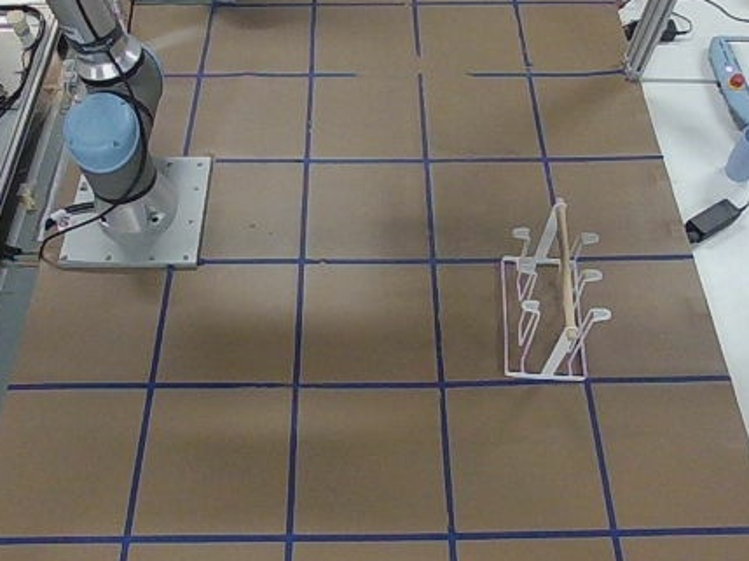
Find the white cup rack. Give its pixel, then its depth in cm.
(547, 324), 110.7 cm
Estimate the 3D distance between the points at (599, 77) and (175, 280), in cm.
99.2
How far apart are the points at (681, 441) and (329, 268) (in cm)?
64.7
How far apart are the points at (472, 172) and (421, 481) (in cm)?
61.7
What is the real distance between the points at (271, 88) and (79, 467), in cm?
85.2
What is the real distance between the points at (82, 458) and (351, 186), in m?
0.675
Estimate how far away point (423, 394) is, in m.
1.052
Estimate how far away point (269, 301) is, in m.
1.142
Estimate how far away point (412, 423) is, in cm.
102.8
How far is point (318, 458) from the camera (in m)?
1.000
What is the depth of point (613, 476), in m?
0.981
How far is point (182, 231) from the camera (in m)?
1.201
